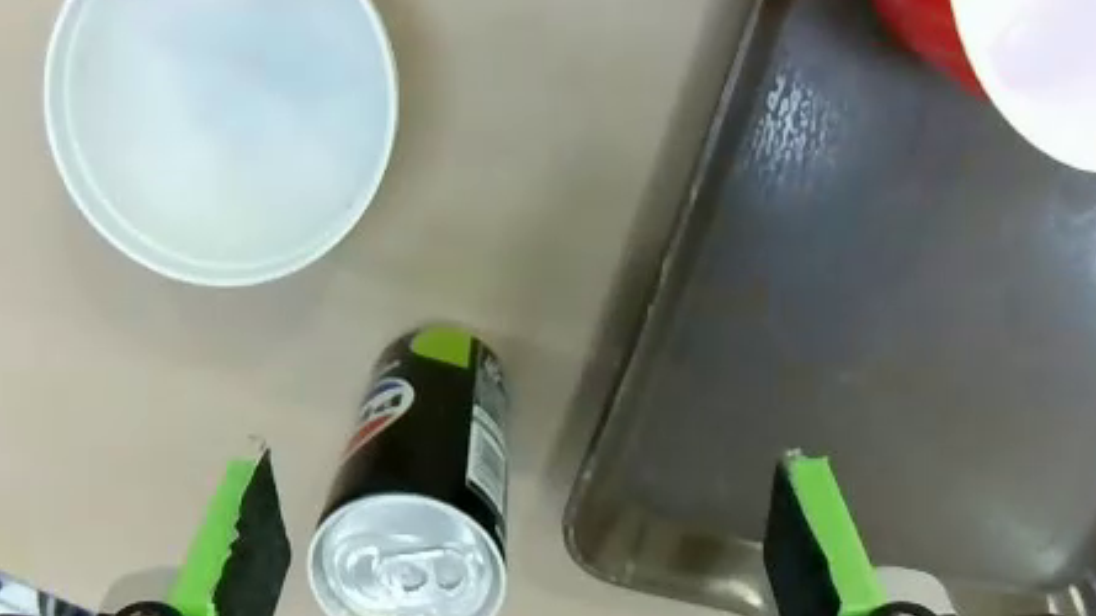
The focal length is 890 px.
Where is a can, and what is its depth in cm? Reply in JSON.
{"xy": [415, 494], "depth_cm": 21.3}
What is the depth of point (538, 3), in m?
0.290
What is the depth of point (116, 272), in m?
0.320
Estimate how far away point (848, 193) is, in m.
0.299
